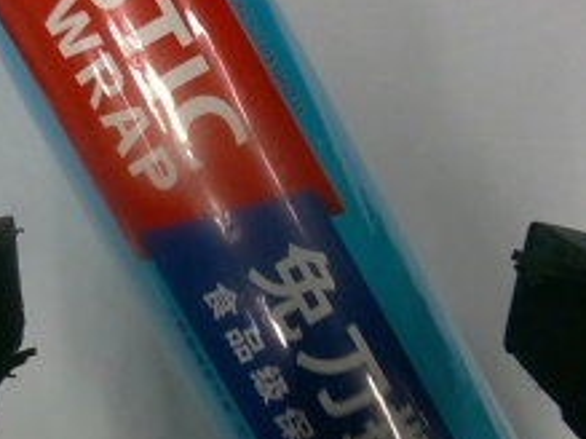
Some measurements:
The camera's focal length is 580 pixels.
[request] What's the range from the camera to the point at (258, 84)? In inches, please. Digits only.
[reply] 4.1
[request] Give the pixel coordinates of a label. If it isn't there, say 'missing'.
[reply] (215, 143)
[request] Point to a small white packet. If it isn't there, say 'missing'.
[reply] missing
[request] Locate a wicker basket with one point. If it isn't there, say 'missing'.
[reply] missing
